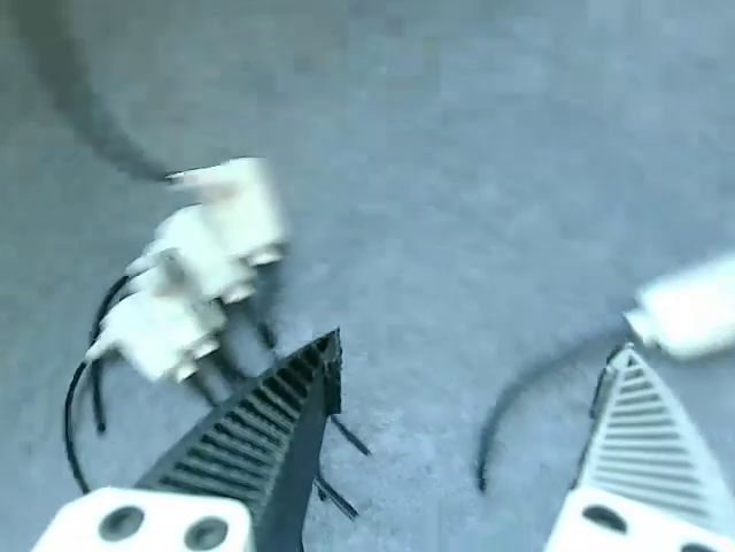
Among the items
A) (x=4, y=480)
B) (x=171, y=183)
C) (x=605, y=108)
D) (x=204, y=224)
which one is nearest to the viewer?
(x=605, y=108)

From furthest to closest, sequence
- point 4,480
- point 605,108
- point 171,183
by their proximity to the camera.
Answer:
point 4,480, point 171,183, point 605,108

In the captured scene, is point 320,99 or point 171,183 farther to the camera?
point 171,183

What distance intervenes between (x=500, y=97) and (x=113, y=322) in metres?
0.241

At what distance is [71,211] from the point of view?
32.7 cm

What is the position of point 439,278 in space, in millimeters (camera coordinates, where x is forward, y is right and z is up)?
(269, 38, -1)

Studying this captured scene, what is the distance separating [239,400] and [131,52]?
0.901 ft

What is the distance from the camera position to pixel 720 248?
0.765 feet

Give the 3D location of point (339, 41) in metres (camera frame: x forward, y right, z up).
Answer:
(0.268, -0.014, 0.121)

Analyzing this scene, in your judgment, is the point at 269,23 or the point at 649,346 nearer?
the point at 649,346

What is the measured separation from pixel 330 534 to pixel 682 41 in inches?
12.32

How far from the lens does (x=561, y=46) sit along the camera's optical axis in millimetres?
241

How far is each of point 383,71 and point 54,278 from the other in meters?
0.246

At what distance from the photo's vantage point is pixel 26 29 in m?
0.321

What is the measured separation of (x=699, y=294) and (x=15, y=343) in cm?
40.7

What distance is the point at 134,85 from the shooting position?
30.4 cm

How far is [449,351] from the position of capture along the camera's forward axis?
0.897 ft

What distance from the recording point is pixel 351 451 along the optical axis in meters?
0.298

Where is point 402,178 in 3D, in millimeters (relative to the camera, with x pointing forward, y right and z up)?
(268, 19, 51)

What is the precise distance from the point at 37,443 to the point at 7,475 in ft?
0.146

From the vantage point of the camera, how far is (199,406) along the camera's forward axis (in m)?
0.322

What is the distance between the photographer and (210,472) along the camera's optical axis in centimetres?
8.6
